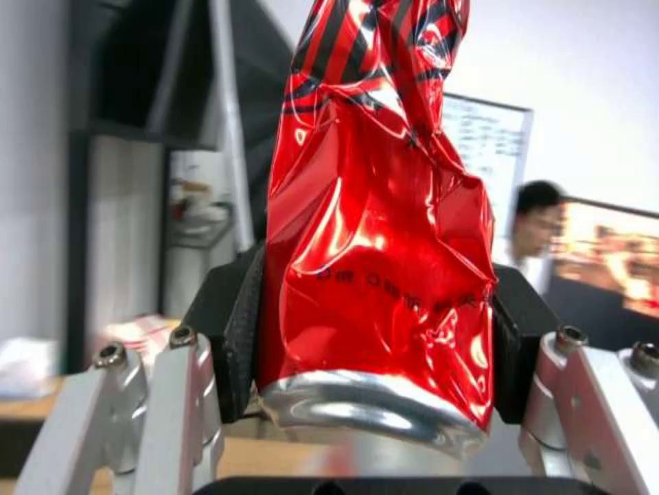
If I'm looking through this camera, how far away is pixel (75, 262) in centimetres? 69.5
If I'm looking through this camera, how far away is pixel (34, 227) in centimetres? 67.1
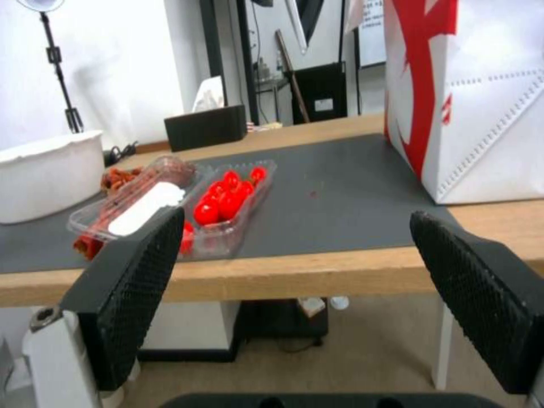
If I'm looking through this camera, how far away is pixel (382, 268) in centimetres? 23.0
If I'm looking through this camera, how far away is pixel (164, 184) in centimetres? 43.3
